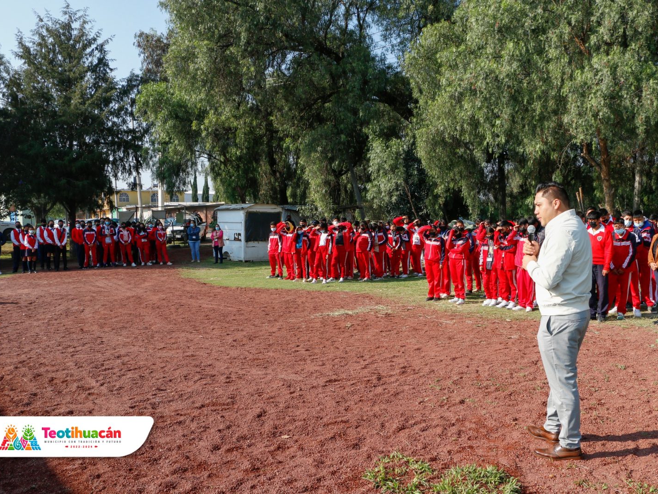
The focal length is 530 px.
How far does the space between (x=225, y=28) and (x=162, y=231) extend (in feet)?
31.1

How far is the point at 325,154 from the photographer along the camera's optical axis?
24130 mm

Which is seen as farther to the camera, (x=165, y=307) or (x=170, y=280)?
(x=170, y=280)

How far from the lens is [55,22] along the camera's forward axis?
96.2 ft

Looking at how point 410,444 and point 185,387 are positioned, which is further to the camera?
point 185,387

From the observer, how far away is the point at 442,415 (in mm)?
5289

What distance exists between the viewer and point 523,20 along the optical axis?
672 inches

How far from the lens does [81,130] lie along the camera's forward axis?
28.6 metres

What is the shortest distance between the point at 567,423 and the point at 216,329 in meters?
6.98

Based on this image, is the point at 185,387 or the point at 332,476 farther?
the point at 185,387

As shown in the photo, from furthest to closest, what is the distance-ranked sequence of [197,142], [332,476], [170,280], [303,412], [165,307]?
[197,142]
[170,280]
[165,307]
[303,412]
[332,476]

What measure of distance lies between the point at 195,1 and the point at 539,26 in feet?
46.6

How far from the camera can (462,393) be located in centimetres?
593

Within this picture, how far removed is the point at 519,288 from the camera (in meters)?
11.2

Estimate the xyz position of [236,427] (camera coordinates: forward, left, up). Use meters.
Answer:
(5.14, 0.89, -1.74)

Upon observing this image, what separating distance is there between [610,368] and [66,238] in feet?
74.7

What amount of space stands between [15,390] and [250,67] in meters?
19.1

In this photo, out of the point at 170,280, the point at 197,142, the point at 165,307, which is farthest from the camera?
the point at 197,142

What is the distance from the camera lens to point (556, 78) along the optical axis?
53.1 feet

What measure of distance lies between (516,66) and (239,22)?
11.7m

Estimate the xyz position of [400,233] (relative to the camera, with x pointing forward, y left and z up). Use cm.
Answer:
(1734, -234, 44)

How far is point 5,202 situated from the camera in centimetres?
2658

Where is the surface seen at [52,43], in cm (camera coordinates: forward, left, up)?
(2922, 1504, 1105)
